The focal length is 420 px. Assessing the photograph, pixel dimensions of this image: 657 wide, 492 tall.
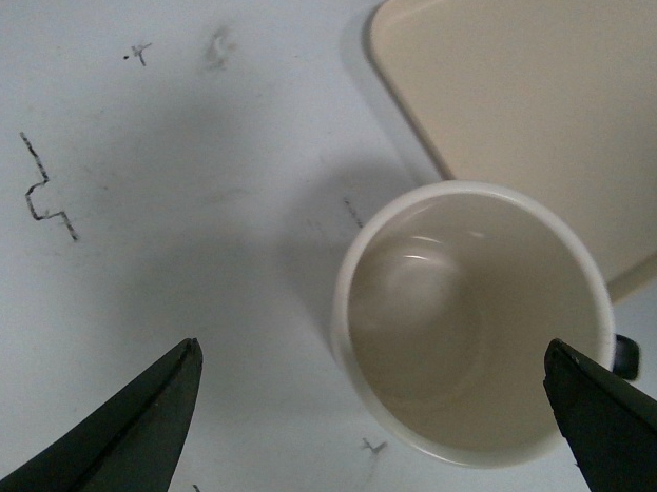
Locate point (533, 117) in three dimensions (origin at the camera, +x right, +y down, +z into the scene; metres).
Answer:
(0.124, -0.078, 0.255)

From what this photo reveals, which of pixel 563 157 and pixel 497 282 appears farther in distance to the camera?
pixel 563 157

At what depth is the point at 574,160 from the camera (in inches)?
9.86

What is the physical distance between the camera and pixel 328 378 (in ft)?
0.70

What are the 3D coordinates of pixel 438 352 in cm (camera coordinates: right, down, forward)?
(5.7, 5.6, 21.9)

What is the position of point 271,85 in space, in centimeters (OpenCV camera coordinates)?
(-3.4, -9.4, 24.8)

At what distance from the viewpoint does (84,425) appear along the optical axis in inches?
2.75

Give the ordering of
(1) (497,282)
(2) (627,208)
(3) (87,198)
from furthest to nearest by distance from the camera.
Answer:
(2) (627,208), (3) (87,198), (1) (497,282)

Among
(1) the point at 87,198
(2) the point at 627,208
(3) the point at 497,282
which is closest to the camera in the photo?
(3) the point at 497,282

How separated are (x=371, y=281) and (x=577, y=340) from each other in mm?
102

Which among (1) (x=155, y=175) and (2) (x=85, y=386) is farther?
(1) (x=155, y=175)

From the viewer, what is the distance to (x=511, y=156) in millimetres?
248

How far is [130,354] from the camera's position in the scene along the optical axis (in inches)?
8.15

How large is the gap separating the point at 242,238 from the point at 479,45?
19.0 cm

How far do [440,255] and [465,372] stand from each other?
62 mm

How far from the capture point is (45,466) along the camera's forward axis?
0.06 metres

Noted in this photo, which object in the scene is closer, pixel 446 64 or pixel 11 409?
pixel 11 409

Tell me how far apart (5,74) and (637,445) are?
316mm

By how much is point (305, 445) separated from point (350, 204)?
0.417 ft

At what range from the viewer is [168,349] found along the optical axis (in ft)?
0.69

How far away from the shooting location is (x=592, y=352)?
0.14m

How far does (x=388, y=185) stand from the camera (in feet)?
0.79
